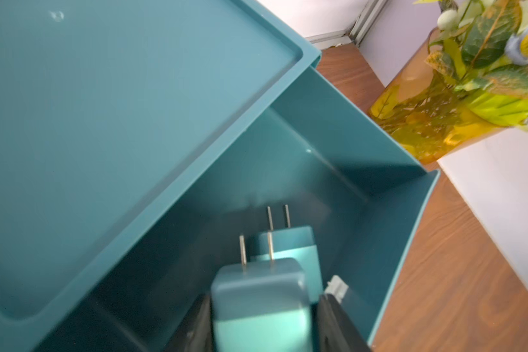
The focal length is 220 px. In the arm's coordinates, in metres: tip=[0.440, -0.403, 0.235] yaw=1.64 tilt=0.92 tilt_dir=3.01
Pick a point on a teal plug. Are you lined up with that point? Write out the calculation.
Teal plug: at (258, 286)
Where the gripper would land, going straight down: (271, 290)
Gap right in the image ≈ -0.009 m
Gap up in the image ≈ 0.003 m
Image right, in the arm's axes = (cos(yaw), sin(yaw)) = (cos(1.64), sin(1.64)) = (-0.069, 0.998)
Image up, in the arm's axes = (-sin(yaw), cos(yaw)) = (-0.998, -0.069)
Move = gap right * image right + gap up * image up = -0.009 * (-0.069, 0.998) + 0.003 * (-0.998, -0.069) = (-0.002, -0.009) m
Goal = tip + move = (0.440, -0.403) + (-0.002, -0.009) = (0.438, -0.412) m
Distance to move = sqrt((-0.002)^2 + (-0.009)^2) = 0.009 m
Lined up (within 0.02 m)? 0.009 < 0.02, so yes
